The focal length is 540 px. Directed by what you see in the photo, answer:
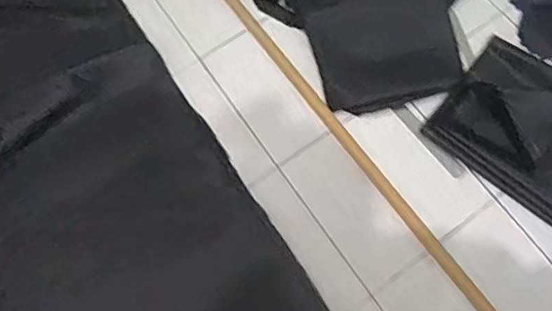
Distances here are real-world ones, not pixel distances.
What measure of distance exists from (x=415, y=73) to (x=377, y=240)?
0.472 metres

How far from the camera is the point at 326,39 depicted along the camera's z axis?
151.2 centimetres

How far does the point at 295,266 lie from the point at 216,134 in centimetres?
41.3

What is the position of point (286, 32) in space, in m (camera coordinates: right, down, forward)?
(0.031, -0.349, 1.536)

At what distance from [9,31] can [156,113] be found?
0.497 meters

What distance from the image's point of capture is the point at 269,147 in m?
1.461

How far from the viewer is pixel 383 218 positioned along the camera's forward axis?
1354 mm

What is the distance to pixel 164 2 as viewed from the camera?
64.51 inches

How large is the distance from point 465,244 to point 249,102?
0.678 m

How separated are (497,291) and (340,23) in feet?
2.676

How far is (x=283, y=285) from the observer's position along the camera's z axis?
135.2 cm

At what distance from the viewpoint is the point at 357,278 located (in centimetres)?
132.4

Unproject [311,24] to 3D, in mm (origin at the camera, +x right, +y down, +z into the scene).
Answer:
(103, -372, 1525)

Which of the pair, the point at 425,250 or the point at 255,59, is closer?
the point at 425,250

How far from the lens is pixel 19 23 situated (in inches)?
63.60

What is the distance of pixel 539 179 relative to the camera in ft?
4.355

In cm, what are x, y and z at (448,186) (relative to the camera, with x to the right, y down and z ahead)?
(44.5, 8.0, 137.2)

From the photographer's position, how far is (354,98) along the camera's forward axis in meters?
1.469

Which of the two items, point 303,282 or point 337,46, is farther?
point 337,46

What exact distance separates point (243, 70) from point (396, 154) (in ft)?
1.594

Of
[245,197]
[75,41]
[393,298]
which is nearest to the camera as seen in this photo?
[393,298]

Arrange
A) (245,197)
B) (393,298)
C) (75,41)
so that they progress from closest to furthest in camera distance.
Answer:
(393,298)
(245,197)
(75,41)

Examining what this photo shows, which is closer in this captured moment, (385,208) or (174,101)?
(385,208)
